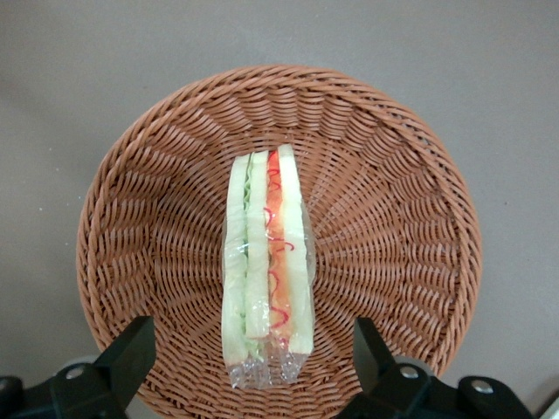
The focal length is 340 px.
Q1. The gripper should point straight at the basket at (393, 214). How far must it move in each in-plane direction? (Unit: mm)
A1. Right by 105 mm, up by 32 mm

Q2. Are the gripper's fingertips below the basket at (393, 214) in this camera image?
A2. Yes

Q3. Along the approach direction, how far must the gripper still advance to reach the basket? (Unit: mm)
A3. 122 mm

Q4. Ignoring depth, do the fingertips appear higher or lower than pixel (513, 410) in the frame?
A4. Higher

